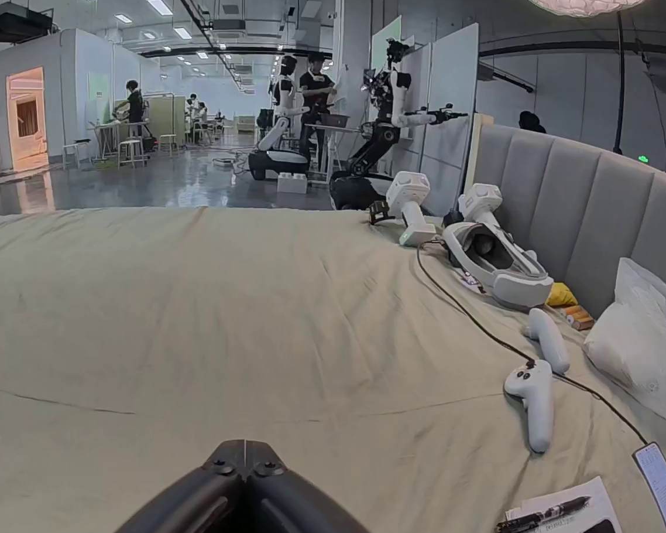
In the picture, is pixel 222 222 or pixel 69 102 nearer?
pixel 222 222

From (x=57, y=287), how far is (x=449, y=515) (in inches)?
24.59

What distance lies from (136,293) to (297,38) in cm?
732.5

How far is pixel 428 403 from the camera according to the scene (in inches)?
13.77

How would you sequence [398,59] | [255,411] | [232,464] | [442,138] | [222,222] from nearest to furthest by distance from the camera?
[232,464], [255,411], [222,222], [398,59], [442,138]

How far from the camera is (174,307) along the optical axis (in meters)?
0.43

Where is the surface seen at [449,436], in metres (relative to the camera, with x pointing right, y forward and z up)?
(0.131, 0.309, -0.170)

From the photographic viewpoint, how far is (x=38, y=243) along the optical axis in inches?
22.50

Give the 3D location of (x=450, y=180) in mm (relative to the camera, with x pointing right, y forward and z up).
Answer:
(1039, 2776, 745)

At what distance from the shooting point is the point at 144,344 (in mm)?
349

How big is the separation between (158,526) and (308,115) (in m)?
4.18

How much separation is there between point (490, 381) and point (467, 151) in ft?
8.19

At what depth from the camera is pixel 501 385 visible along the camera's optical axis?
397 millimetres

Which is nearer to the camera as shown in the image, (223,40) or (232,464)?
(232,464)

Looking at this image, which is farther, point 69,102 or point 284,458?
point 69,102

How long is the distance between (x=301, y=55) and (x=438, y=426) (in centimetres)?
726.0

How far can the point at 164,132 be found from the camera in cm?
552.8

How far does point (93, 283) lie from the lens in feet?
1.48

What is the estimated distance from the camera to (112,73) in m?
5.17

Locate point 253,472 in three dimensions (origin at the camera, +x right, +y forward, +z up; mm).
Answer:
(-20, 78, -57)

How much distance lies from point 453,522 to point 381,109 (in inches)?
109.16

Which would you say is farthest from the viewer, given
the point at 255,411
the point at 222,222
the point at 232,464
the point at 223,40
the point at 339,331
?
the point at 223,40

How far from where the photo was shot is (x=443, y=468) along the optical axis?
0.27 metres
